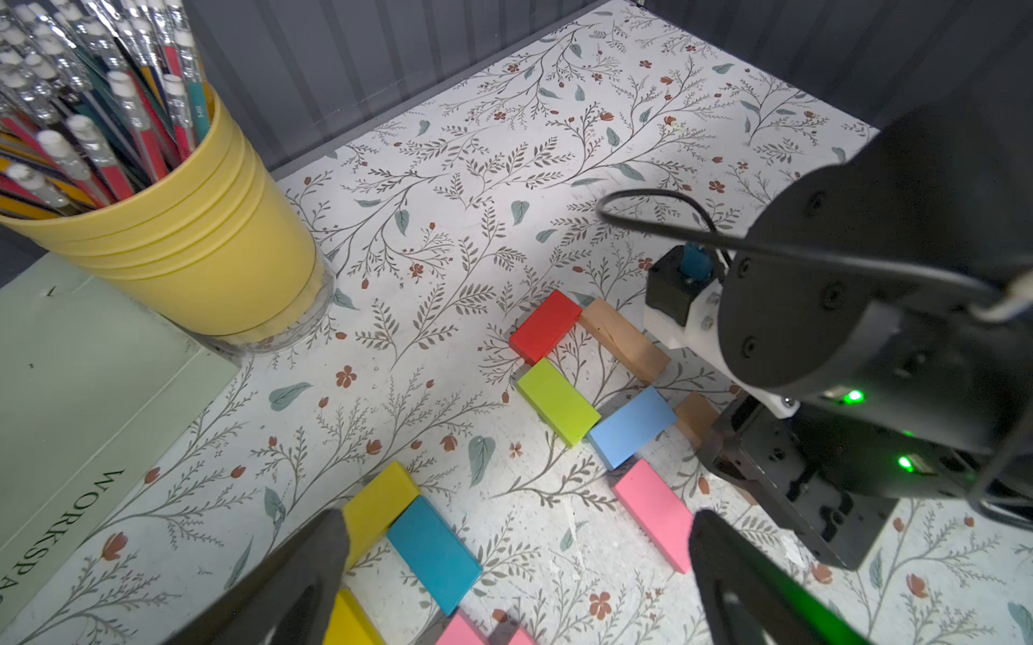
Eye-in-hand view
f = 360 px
Do you think the lime green block at <557, 401> is too wide for the gripper fingers if they open to 1 cm?
(a) No (b) Yes
(b) Yes
in this photo, which way does the yellow block at <385, 498> have to slide to end up at the light blue block at <632, 426>: right or left?
(a) left (b) right
(b) right
right or left: where does the yellow block at <385, 498> have to go to get to the pink block at <643, 493>?
(a) left (b) right
(b) right
Quick one: the red block at <546, 325> wider than 4.5 cm?
(a) No (b) Yes
(a) No
Given that the yellow block at <385, 498> won't move, must the red block at <546, 325> go left or right to reach it?
(a) left (b) right
(a) left
Horizontal position check: is the yellow block at <385, 498> right or left of the lime green block at <557, 401> in the image?
(a) right (b) left
(b) left
